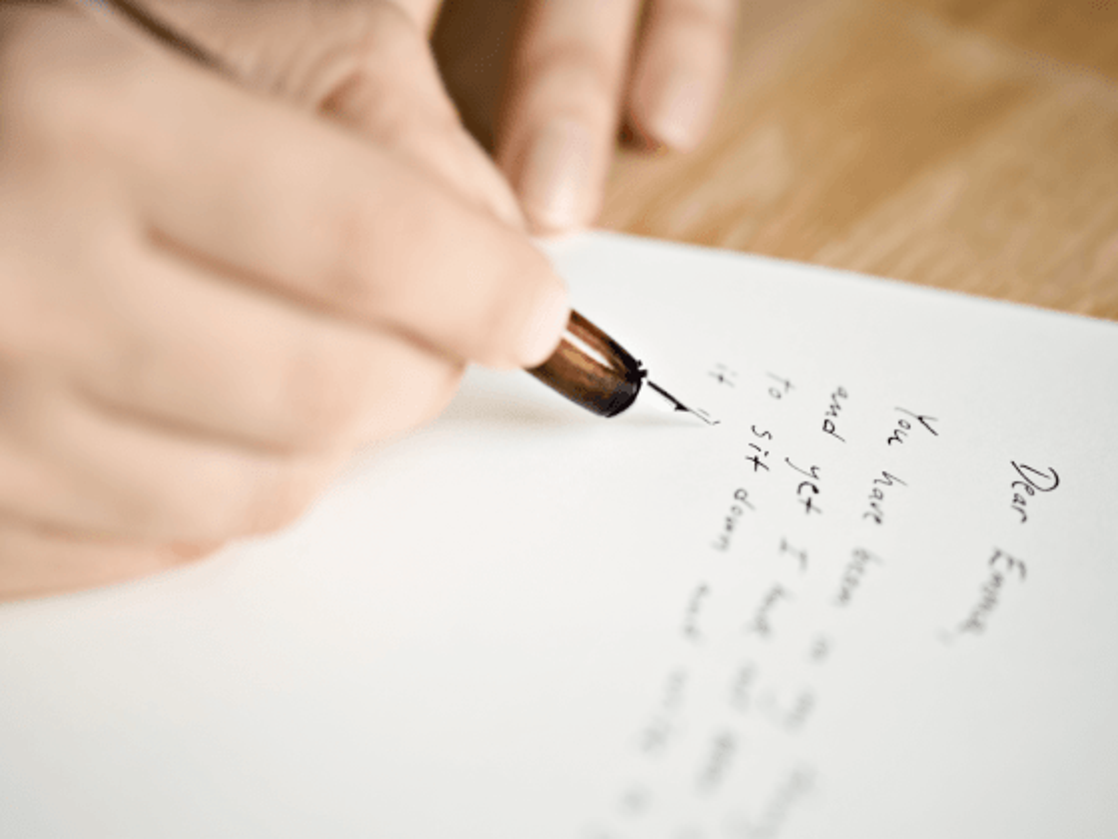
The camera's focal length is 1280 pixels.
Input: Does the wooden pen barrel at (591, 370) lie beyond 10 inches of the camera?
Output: no
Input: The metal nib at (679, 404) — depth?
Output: Roughly 19.0 centimetres from the viewpoint.
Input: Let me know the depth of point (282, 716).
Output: Somewhere near 15.8 centimetres.
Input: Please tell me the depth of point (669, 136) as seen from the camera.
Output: Its depth is about 22.6 centimetres.
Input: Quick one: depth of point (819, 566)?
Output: That's 17.2 centimetres.
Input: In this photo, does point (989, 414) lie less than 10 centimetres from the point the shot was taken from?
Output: no
